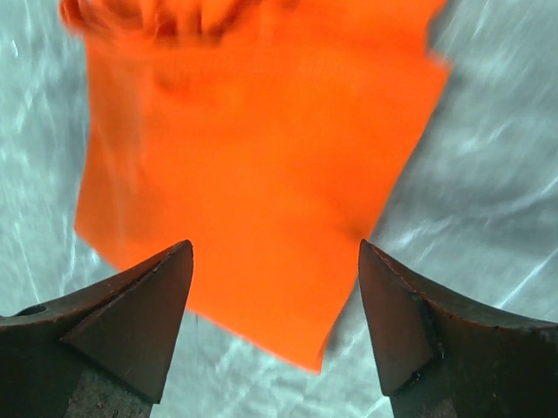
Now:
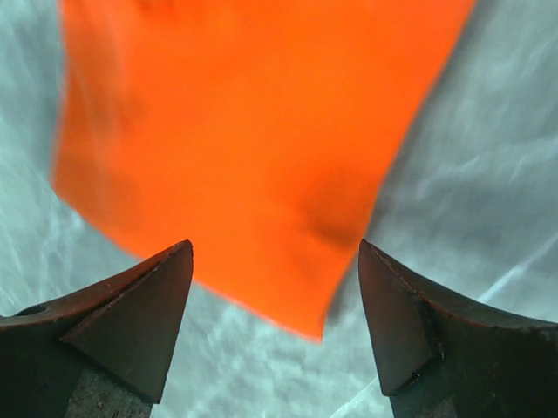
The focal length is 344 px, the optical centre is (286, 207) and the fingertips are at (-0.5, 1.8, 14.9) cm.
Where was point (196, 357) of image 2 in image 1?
[204, 385]
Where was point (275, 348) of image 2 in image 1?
[279, 378]
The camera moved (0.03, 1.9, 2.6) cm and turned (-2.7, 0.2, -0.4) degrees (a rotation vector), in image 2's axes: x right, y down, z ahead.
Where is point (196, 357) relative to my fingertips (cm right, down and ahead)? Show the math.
In image 1: (204, 385)
Lens distortion: small
With the camera's turn undone = (204, 385) rotated by (2.7, -0.2, 0.4) degrees = (203, 364)
Shift in x = 203 − 196 = 7 px, too small to triangulate
Depth ≈ 28.4 cm
Right of the camera = (x − centre x) × depth ÷ focal length = (196 − 286) × 28.4 ÷ 344 = -7.4 cm
Down from the camera = (y − centre y) × depth ÷ focal length = (357 − 207) × 28.4 ÷ 344 = 12.4 cm
From the fingertips = (right, down, depth) − fingertips = (-7.4, 12.4, 28.4) − (-0.5, 1.8, 14.9) = (-6.9, 10.6, 13.5) cm
Between the fingers? no
